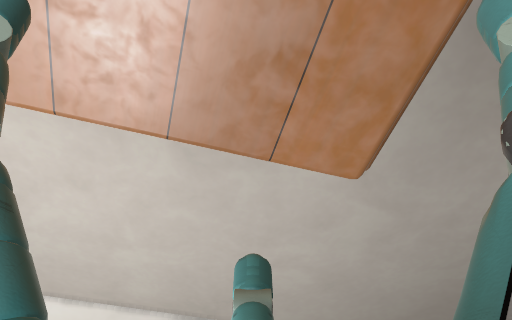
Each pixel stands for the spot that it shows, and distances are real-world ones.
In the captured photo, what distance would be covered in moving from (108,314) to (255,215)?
1210 millimetres

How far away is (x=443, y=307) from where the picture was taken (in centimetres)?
237.3

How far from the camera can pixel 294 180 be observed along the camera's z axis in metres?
1.698

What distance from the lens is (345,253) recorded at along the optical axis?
203.1 centimetres

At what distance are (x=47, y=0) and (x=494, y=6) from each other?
0.417 meters

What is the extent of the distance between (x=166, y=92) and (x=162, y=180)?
1.293m

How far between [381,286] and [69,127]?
1.847 metres

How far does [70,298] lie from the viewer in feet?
7.609

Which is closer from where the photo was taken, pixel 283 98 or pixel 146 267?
pixel 283 98

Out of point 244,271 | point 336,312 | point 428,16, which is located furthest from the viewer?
point 336,312

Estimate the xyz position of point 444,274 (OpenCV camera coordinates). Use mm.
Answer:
(1059, 643, 2150)

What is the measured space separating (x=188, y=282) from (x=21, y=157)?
1.106m

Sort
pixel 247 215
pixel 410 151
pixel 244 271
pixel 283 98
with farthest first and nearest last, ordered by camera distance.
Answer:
pixel 247 215 > pixel 410 151 > pixel 283 98 > pixel 244 271

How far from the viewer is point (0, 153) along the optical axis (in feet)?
5.267

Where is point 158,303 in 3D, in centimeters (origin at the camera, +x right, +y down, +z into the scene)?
(-59.9, 88.2, 235.3)

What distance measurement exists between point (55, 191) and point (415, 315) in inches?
87.24

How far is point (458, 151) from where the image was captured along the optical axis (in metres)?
1.592

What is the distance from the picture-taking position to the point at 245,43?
0.418 metres

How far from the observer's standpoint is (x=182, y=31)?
41.0 centimetres

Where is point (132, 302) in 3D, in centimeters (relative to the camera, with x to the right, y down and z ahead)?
(-75.7, 87.3, 234.6)

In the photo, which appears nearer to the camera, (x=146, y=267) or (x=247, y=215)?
(x=247, y=215)

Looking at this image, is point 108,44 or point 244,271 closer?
point 244,271

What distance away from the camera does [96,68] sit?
0.437 m
